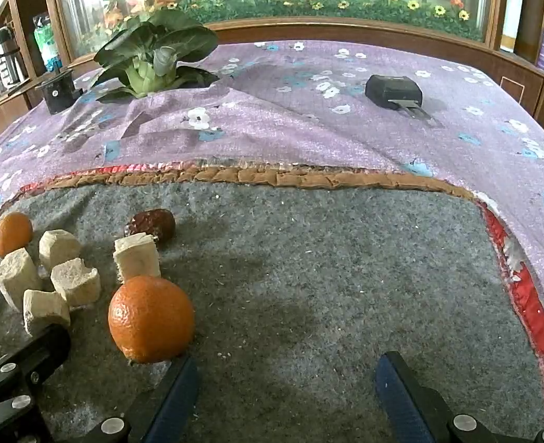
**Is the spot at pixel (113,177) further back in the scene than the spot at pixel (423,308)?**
yes

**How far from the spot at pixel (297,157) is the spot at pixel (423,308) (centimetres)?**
13.2 cm

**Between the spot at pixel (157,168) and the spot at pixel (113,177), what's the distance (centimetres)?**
3.4 cm

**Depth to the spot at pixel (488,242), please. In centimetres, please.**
14.2 cm

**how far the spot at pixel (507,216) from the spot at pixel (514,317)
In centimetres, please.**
8.1 cm

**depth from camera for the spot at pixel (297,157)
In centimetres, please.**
21.8 cm

